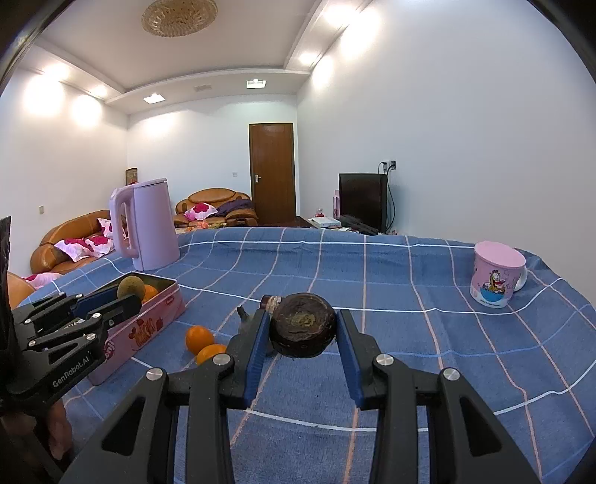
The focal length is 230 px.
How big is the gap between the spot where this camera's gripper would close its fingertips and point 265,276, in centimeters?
30.2

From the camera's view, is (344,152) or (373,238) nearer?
(373,238)

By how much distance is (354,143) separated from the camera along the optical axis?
207.2cm

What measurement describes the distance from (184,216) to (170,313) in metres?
3.498

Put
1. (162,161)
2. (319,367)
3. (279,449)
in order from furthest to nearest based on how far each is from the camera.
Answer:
(162,161)
(319,367)
(279,449)

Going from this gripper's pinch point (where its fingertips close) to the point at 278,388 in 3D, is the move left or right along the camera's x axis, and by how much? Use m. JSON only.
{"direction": "left", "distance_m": 0.022}

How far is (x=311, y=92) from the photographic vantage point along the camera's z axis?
9.805 feet

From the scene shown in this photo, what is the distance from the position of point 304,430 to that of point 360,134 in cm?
228.5

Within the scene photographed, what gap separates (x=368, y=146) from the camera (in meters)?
1.833

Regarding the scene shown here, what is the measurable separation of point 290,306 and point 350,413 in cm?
11.9

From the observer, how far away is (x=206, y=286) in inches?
15.29

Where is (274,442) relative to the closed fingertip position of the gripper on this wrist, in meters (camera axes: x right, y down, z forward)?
(-0.021, 0.105, 0.001)

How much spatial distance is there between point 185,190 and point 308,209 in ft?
7.760

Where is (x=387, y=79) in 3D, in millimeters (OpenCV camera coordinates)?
(689, -1400, 1305)

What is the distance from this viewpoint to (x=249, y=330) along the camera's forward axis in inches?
3.76

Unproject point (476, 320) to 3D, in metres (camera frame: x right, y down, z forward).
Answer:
(0.250, 0.091, 0.245)

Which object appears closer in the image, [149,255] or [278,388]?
[278,388]

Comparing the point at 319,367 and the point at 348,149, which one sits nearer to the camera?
the point at 319,367

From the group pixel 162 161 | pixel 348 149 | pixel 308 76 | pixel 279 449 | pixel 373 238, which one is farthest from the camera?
pixel 162 161

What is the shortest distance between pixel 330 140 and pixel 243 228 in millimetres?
2580

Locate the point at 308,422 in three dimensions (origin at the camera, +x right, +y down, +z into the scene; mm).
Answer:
(7, 134, 149)

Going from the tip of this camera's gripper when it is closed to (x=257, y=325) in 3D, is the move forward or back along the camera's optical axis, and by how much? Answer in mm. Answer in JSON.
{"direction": "back", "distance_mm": 30}

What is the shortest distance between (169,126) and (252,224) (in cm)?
273.3

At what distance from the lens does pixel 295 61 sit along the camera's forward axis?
251.0 centimetres

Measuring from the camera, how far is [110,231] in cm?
218.4

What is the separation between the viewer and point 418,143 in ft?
4.008

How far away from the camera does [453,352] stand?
0.194 m
